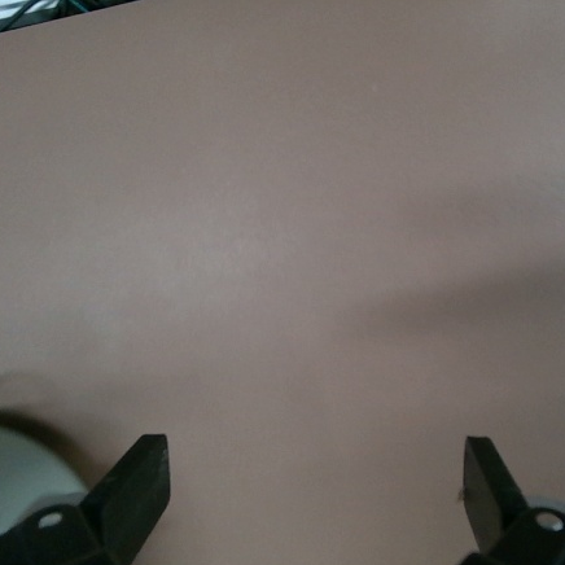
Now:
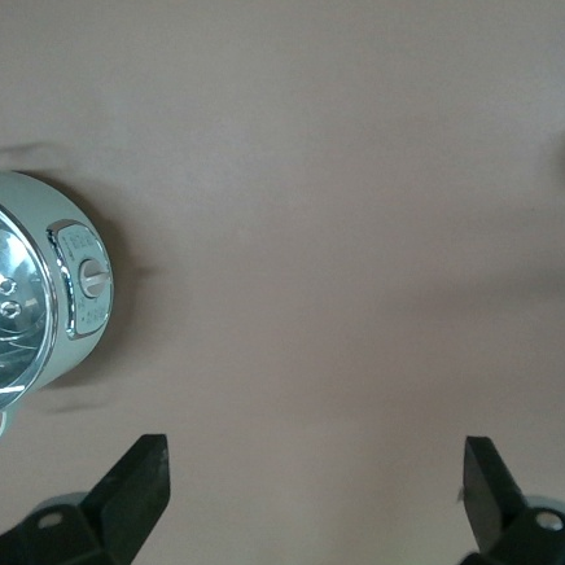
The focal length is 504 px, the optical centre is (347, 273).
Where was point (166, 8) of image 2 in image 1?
[162, 198]
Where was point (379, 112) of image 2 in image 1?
[444, 304]
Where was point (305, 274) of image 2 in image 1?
[361, 517]
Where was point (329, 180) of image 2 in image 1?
[385, 396]
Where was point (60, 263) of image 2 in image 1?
out of view
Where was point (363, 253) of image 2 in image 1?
[437, 485]
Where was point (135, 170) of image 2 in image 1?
[132, 400]
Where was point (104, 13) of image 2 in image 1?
[85, 211]
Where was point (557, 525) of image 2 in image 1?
on the gripper
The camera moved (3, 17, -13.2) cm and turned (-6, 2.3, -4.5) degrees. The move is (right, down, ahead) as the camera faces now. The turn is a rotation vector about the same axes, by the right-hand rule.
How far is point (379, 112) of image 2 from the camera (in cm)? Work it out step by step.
Same point in image 1: (444, 304)
Lens distortion: small
Corrected for the turn = (444, 304) rotated by (6, -2.3, 4.5) degrees = (422, 258)
Parallax in y = 258 - 112 = 146 px
Pixels from centre = 258 - 273 = -15 px
Depth = (focal length * move down - pixels from centre * move ahead) / parallax = (504 * 17 - (-15) * (-13.2)) / 146 = (8568 - 198) / 146 = 8370 / 146 = 57.3 cm
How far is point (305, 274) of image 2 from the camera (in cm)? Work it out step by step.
Same point in image 1: (361, 517)
Lens distortion: small
Corrected for the turn = (361, 517) rotated by (6, -2.3, 4.5) degrees = (324, 454)
Parallax in y = 454 - 274 = 180 px
Pixels from centre = 454 - 273 = 181 px
Depth = (focal length * move down - pixels from centre * move ahead) / parallax = (504 * 17 - 181 * (-13.2)) / 180 = (8568 - (-2389.2)) / 180 = 10957.2 / 180 = 60.9 cm
